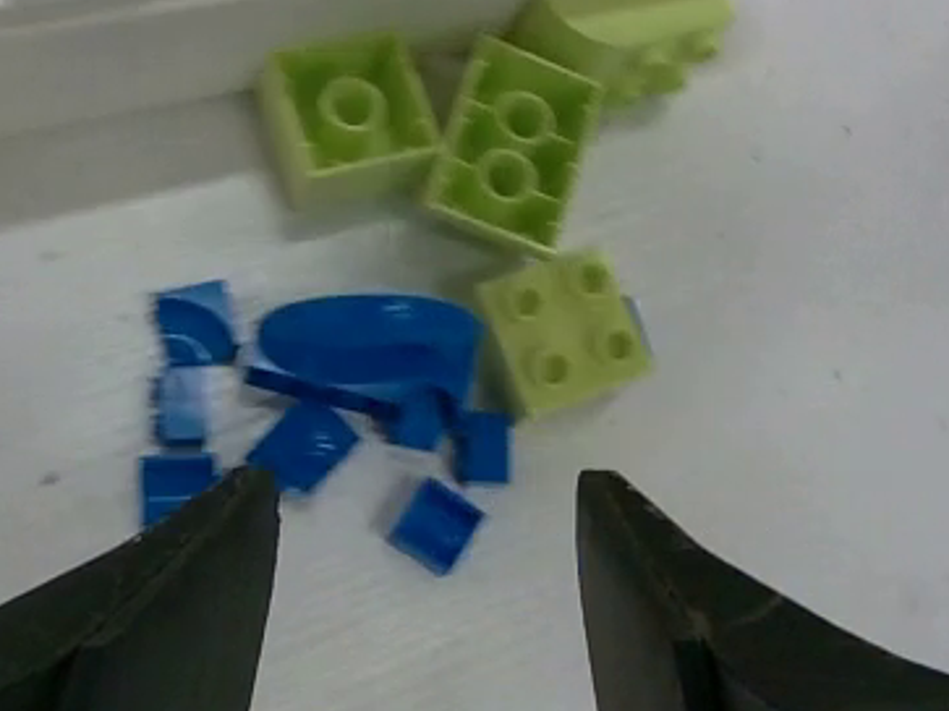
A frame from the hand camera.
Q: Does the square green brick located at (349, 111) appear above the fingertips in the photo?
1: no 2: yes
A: 2
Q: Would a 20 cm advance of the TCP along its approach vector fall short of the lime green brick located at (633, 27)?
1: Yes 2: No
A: 2
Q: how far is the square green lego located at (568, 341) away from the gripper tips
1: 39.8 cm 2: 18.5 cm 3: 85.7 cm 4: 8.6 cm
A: 4
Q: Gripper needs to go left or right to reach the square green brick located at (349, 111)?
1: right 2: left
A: 2
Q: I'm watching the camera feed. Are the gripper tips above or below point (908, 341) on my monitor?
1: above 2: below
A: 2
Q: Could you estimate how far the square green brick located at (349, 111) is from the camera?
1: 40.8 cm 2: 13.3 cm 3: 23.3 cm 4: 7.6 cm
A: 3
